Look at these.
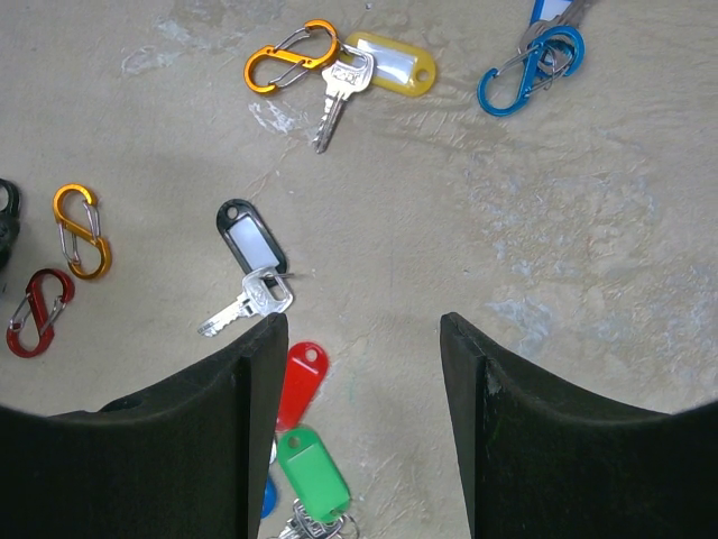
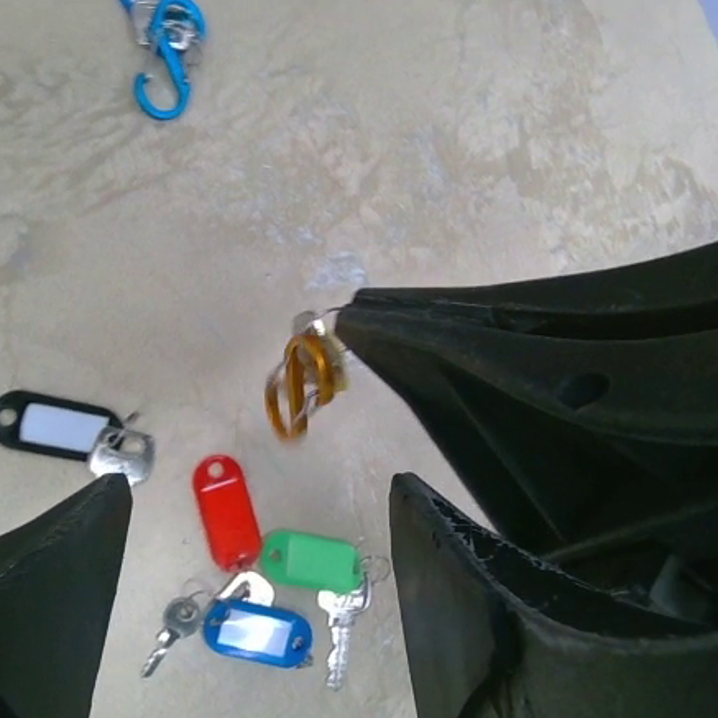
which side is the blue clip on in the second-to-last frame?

Right

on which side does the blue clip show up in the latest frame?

Left

